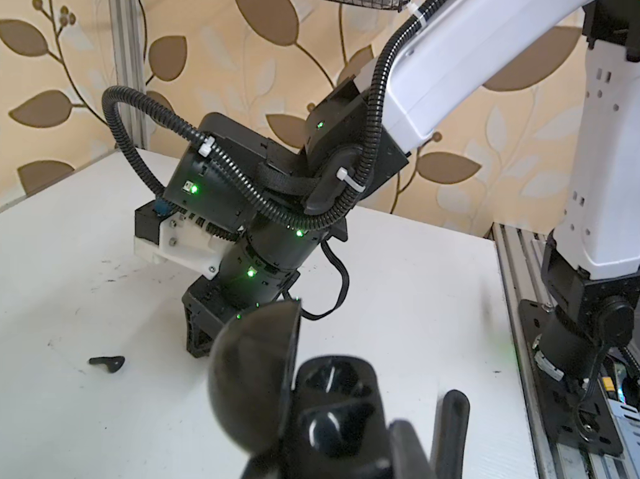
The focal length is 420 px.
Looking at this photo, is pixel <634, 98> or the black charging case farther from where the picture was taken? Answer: That would be pixel <634, 98>.
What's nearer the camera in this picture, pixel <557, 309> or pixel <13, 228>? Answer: Pixel <557, 309> sits closer.
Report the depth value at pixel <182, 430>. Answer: 374 millimetres.
